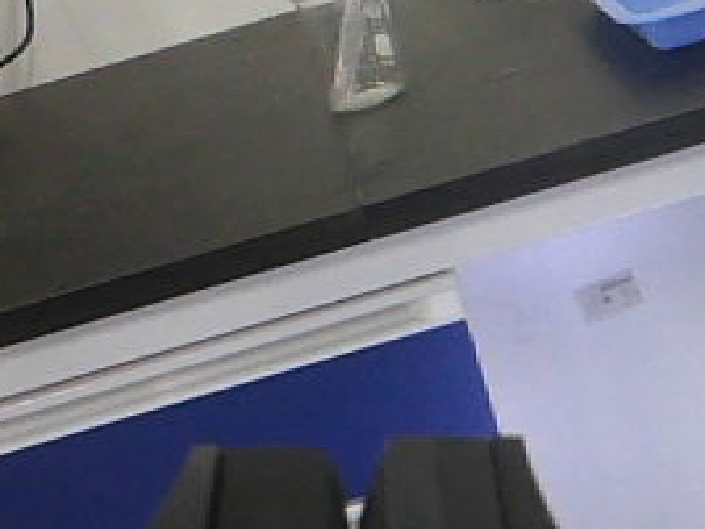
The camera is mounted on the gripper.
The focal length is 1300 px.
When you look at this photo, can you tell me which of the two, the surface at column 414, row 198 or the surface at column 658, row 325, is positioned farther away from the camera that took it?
Of the surface at column 414, row 198 and the surface at column 658, row 325, the one sitting further away is the surface at column 658, row 325.
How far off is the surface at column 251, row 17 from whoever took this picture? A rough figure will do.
The camera is separated from the surface at column 251, row 17 by 1.50 m.
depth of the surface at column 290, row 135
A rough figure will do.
Judging by eye, the surface at column 290, row 135 is 1.00 m from the camera.
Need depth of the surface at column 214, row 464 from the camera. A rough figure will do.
From the viewpoint of this photo, the surface at column 214, row 464 is 0.11 m away.
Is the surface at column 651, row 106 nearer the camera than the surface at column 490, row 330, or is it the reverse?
Weighing the surface at column 651, row 106 against the surface at column 490, row 330 for camera distance, the nearer is the surface at column 651, row 106.
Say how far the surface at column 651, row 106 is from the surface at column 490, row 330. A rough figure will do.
The actual distance between the surface at column 651, row 106 and the surface at column 490, row 330 is close to 0.46 m.
